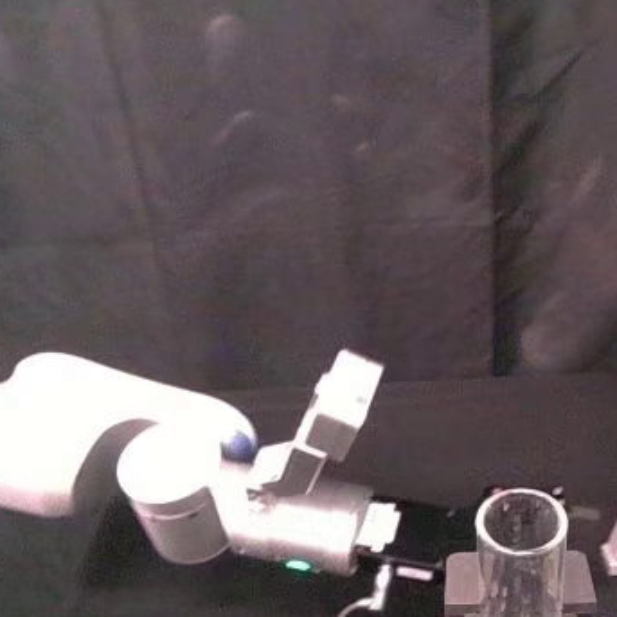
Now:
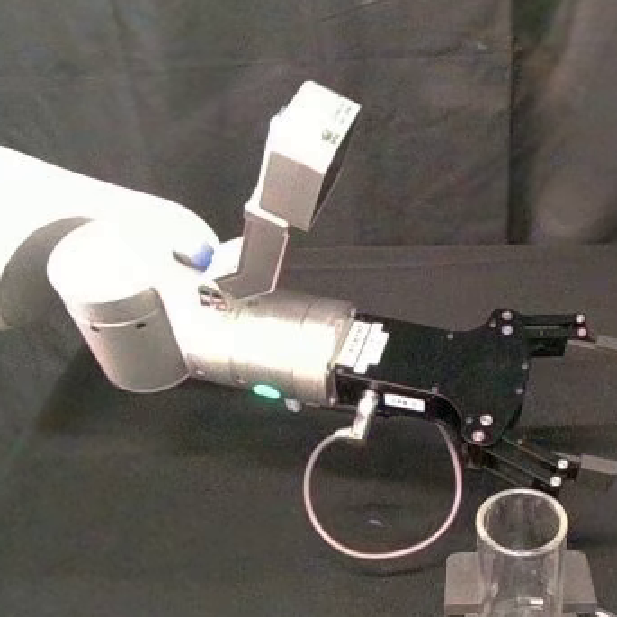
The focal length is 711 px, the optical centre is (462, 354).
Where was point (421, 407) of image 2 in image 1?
[428, 577]
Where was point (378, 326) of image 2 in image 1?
[391, 506]
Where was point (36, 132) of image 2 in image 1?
[68, 293]
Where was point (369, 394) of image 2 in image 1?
[385, 568]
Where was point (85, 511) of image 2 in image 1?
out of view
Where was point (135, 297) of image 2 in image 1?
[191, 496]
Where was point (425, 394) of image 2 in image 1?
[431, 568]
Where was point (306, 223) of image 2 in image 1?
[341, 456]
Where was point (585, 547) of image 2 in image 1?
out of view
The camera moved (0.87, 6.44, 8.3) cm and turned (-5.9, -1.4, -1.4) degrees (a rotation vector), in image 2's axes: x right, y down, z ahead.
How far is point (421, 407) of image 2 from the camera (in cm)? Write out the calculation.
Match in image 1: (428, 577)
Lens distortion: small
Without the rotation = (428, 577) rotated by (5.9, 1.4, 1.4) degrees = (442, 498)
Parallax in y = 498 - 407 = 91 px
Pixels from centre = 498 - 354 = 144 px
Depth = (focal length * move down - pixels from centre * move ahead) / parallax = (711 * 6.44 - 144 * 8.3) / 91 = (4578.84 - 1195.2) / 91 = 3383.64 / 91 = 37.2 cm
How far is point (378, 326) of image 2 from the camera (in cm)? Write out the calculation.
Match in image 1: (391, 506)
Lens distortion: small
Without the rotation = (391, 506) rotated by (5.9, 1.4, 1.4) degrees = (407, 429)
Parallax in y = 429 - 326 = 103 px
Pixels from centre = 429 - 354 = 75 px
Depth = (focal length * move down - pixels from centre * move ahead) / parallax = (711 * 6.44 - 75 * 8.3) / 103 = (4578.84 - 622.5) / 103 = 3956.34 / 103 = 38.4 cm
